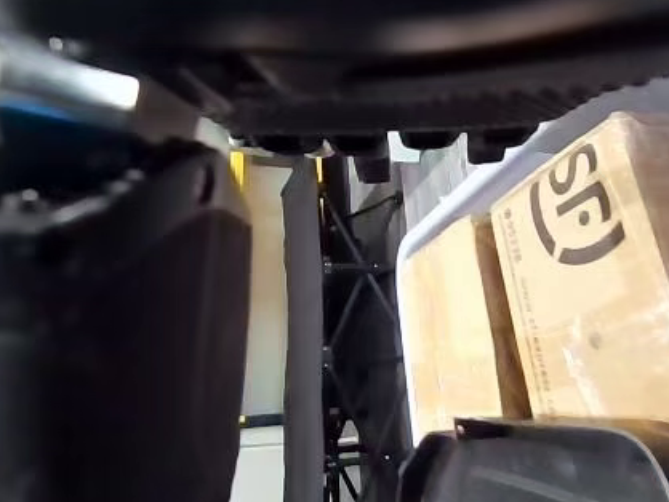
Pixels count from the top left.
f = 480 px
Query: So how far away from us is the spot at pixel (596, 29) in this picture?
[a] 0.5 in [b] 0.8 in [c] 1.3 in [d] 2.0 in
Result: d
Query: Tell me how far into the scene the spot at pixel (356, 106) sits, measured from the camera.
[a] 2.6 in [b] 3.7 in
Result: a
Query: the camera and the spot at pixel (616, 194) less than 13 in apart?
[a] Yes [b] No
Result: a
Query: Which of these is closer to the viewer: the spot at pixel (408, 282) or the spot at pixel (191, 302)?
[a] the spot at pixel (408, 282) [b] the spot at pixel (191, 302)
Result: b
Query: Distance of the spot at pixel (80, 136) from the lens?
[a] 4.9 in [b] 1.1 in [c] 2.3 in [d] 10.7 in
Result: c
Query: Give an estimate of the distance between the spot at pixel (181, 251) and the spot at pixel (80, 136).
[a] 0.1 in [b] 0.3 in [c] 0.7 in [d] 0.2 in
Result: c
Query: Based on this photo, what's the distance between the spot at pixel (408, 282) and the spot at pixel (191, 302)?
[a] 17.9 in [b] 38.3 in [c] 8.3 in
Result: a
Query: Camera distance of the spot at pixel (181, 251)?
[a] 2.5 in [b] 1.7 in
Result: a
